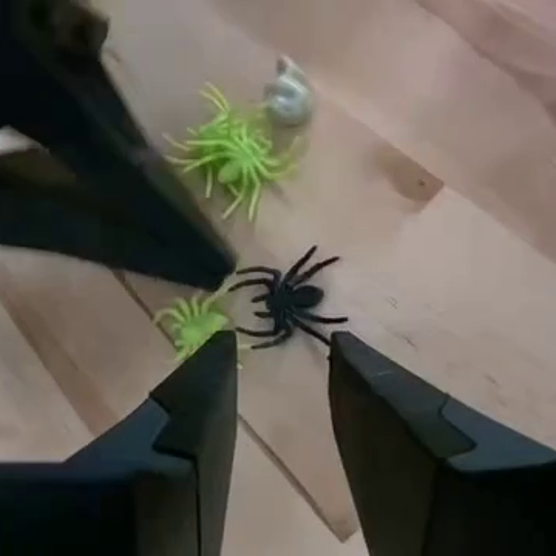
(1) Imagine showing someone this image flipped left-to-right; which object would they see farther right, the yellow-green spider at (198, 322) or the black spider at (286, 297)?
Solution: The yellow-green spider.
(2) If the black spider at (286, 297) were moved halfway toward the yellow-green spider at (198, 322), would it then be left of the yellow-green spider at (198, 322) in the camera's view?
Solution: No.
